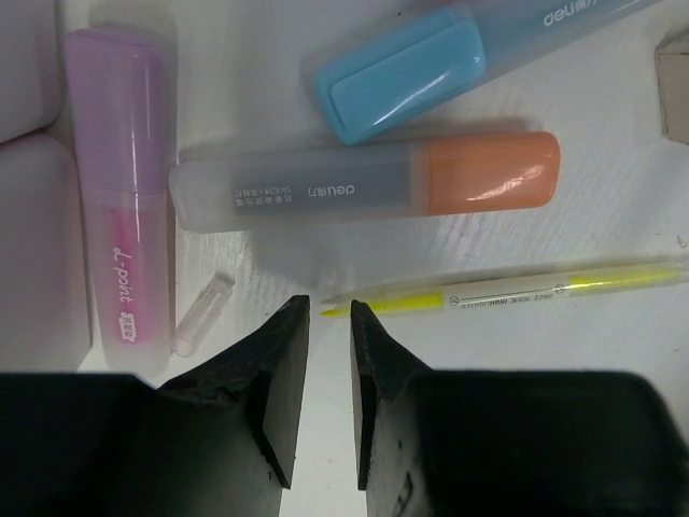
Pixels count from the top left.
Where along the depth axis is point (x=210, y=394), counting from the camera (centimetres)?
Approx. 6.6 centimetres.

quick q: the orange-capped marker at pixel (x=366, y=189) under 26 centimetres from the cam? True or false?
True.

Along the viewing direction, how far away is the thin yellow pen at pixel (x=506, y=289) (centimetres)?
Approx. 16.2 centimetres.

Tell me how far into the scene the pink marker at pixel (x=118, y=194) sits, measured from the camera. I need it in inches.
Approx. 4.8 inches.

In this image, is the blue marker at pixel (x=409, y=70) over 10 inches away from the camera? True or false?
False.

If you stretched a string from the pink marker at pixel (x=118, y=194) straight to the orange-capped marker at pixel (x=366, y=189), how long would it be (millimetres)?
Approx. 72 millimetres.

